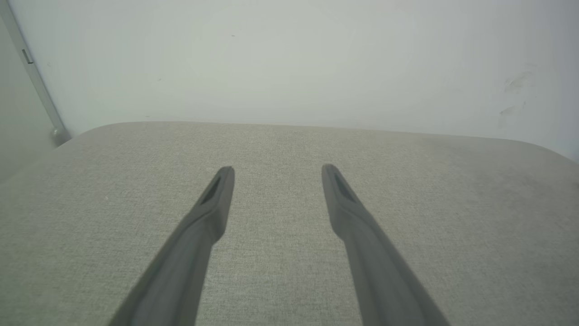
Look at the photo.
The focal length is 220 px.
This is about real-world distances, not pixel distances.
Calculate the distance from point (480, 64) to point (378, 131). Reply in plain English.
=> Close to 16.9 inches.
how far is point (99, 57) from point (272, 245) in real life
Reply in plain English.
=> Roughly 27.7 inches in a straight line.
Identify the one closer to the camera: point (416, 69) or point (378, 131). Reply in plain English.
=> Point (378, 131) is in front.
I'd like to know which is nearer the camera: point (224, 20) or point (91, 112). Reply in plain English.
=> Going with point (224, 20).
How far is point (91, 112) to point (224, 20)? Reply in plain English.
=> I'd say 19.9 inches.
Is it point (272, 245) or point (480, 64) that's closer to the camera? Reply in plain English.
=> Closer: point (272, 245)
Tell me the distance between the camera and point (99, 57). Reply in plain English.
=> Roughly 22.8 inches from the viewpoint.
